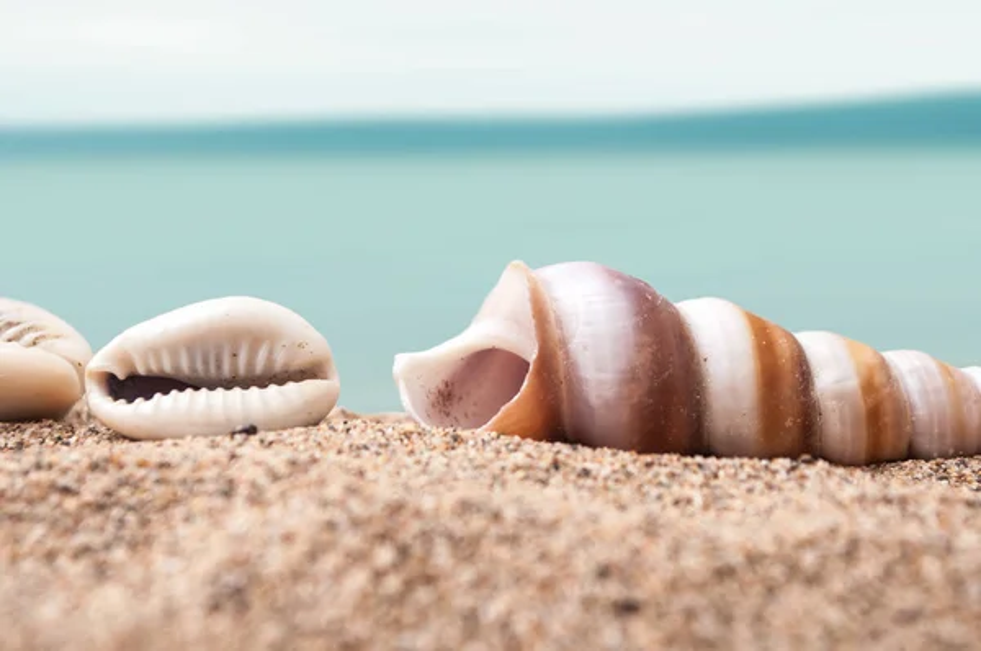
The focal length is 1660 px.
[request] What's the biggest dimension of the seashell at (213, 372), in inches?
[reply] ~0.7 inches.
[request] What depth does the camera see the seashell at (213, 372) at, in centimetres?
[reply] ~12.9 centimetres.
